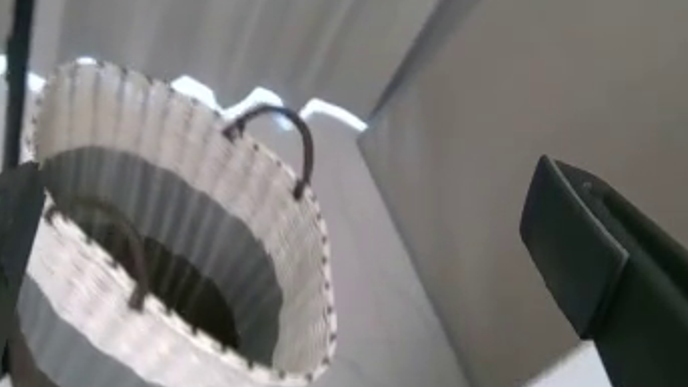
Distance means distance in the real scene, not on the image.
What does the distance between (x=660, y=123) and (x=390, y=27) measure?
2.267ft

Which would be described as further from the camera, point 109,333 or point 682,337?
point 109,333

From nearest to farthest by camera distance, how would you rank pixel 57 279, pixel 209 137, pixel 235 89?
1. pixel 57 279
2. pixel 209 137
3. pixel 235 89

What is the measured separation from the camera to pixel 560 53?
4.567 ft

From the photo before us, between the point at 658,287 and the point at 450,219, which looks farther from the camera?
the point at 450,219

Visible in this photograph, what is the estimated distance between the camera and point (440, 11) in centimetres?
166.1

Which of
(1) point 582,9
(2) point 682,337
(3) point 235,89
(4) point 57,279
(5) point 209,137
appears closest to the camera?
(2) point 682,337

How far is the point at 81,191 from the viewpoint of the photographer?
99.6 centimetres

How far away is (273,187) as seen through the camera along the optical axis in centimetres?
93.6

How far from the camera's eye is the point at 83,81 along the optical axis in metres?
0.889

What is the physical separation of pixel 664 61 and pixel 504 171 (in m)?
0.376

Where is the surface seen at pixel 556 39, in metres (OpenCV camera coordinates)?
(0.423, -0.313, 1.401)

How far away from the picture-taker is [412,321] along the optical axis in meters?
1.477

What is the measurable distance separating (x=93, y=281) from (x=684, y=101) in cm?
99.3

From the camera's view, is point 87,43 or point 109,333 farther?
point 87,43

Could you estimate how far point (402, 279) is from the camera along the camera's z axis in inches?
61.00

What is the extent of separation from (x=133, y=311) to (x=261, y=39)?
103.1 centimetres

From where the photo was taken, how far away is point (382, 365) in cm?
135.7

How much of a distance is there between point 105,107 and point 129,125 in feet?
0.150

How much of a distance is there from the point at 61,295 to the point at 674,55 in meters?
1.059

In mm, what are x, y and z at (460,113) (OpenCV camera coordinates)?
(269, -190, 1602)

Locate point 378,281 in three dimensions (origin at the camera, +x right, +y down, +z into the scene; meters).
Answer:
(0.073, 0.199, 1.502)

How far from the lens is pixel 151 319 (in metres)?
0.679
